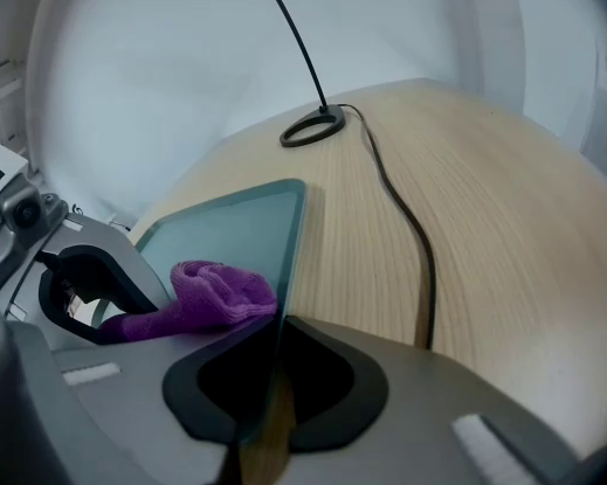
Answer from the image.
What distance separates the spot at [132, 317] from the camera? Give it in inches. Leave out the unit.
2.9
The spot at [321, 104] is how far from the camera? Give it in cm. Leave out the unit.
50.0
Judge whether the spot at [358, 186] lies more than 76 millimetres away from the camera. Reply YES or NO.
YES
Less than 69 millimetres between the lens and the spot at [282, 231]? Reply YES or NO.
NO
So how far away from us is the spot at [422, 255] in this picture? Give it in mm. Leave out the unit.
106
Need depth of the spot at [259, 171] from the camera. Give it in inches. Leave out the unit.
11.3
